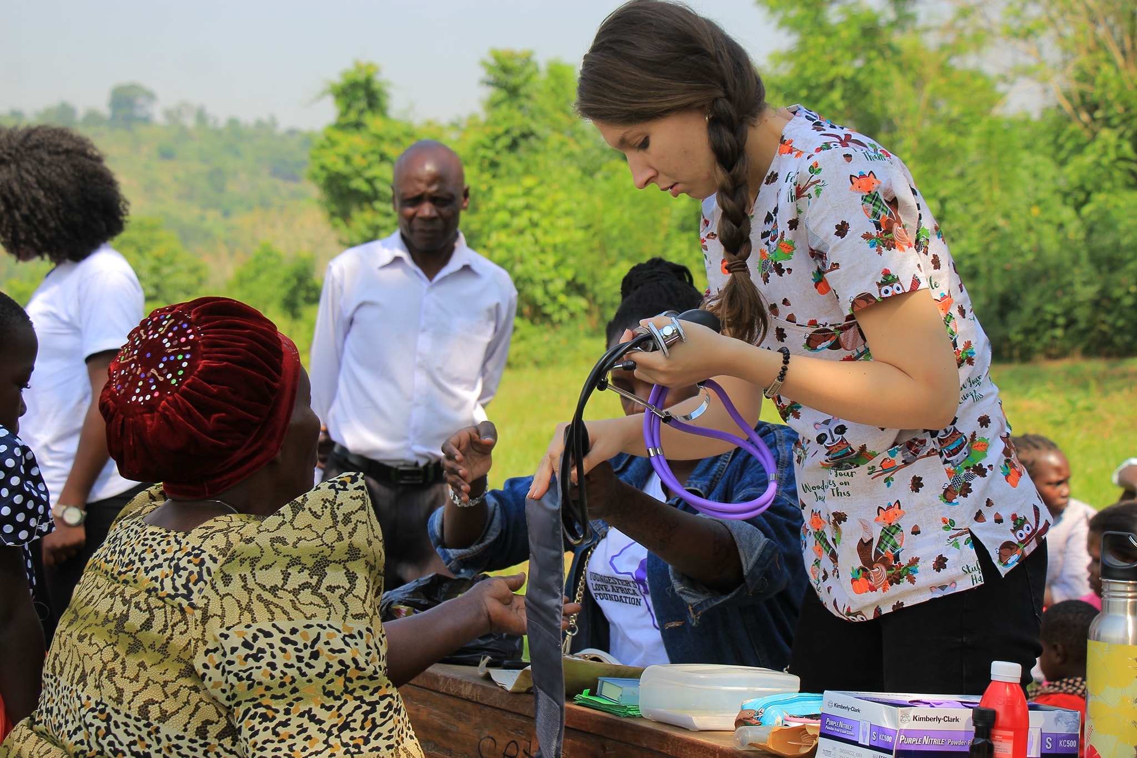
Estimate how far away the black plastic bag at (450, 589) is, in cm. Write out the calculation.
Endpoints: (382, 596), (526, 665)
Physical size ≈ 42.3 cm
Apparent size = sqrt((526 - 382)^2 + (665 - 596)^2) = 160 px
Focal length ≈ 1020 px
Distance from the camera = focal length * physical size / apparent size = 1020 * 42.3 / 160 = 269.7 cm
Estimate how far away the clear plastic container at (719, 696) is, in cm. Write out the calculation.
Endpoints: (638, 690), (798, 690)
Physical size ≈ 30.5 cm
Apparent size = 798 - 638 = 160 px
Distance from the camera = focal length * physical size / apparent size = 1020 * 30.5 / 160 = 194.4 cm
